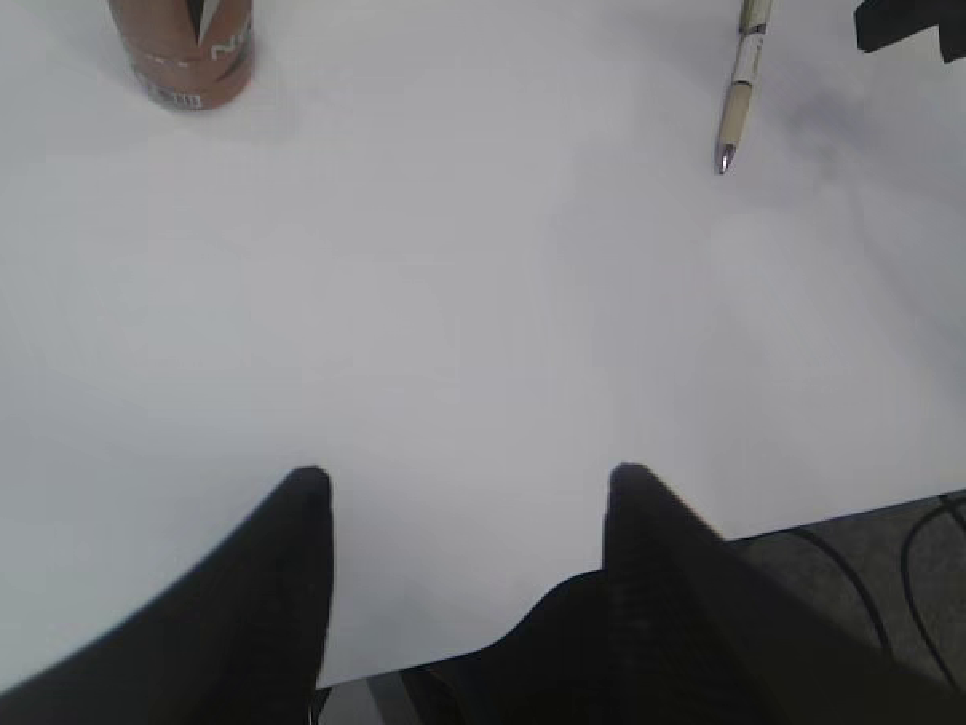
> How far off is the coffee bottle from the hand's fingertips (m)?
about 0.25 meters
